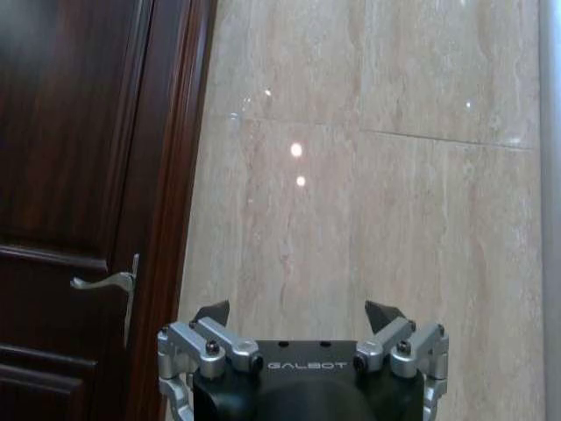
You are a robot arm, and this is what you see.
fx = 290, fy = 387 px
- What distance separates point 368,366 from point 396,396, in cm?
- 1.3 centimeters
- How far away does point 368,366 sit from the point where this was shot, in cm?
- 12.0 centimeters
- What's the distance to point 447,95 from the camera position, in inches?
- 16.2 inches
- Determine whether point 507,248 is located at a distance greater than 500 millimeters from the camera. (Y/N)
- N
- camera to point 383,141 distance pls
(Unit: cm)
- 41.0 centimeters
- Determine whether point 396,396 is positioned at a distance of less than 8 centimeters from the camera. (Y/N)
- N
